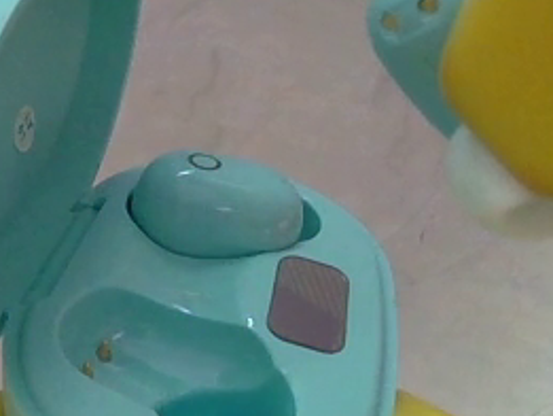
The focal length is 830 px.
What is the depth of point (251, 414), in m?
0.082
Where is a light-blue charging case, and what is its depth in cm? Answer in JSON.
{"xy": [113, 404], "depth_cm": 7.4}
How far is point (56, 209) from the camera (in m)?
0.100
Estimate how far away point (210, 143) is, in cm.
54.4
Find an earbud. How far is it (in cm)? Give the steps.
Location: (198, 202)
Edge pixels: (130, 205), (301, 205)
Size in pixels = 301 - 130 = 171 px
Physical size: about 2.1 cm
Distance = focal length * physical size / size in pixels = 830 * 2.1 / 171 = 10.2 cm
